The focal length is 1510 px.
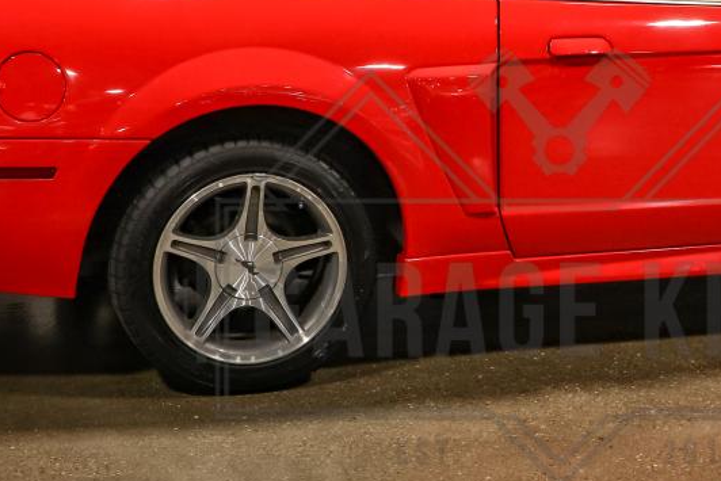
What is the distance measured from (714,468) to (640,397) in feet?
1.41

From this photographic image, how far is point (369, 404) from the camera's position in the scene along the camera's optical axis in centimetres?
370

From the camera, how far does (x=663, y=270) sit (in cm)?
382

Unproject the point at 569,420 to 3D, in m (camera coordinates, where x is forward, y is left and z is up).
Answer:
(3.57, -0.49, -0.43)

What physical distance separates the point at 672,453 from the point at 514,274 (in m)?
0.65

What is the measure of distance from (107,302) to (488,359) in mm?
1182

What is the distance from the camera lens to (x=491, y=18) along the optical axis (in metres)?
3.65

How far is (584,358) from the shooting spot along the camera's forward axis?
3.97 meters

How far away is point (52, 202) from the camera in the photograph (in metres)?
3.55

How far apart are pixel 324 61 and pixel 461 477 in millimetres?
1019

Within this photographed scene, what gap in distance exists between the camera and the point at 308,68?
3556 mm

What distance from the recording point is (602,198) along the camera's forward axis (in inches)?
147

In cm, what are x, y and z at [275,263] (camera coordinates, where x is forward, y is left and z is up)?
(366, 20, -5)

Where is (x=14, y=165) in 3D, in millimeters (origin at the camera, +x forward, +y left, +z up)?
(3512, 769, 171)

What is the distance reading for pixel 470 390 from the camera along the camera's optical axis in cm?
377

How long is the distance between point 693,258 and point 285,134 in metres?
1.09

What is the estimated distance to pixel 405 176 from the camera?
3.64 metres

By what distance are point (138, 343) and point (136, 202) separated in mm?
344
